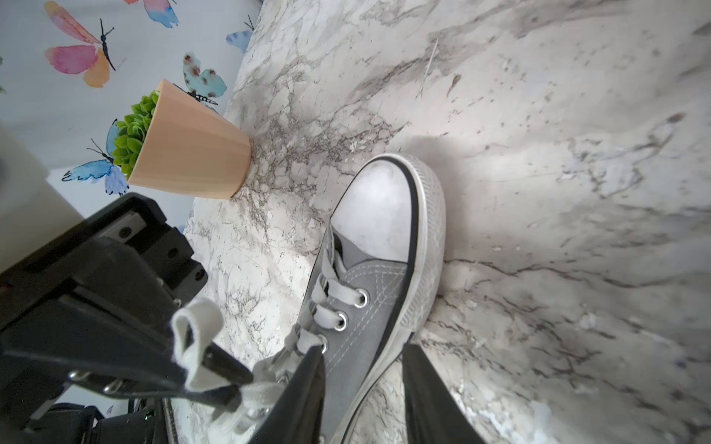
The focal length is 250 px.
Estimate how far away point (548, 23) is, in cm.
14.2
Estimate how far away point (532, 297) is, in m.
0.118
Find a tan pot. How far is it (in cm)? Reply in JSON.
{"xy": [193, 154], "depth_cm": 31.9}
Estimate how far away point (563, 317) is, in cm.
10.9
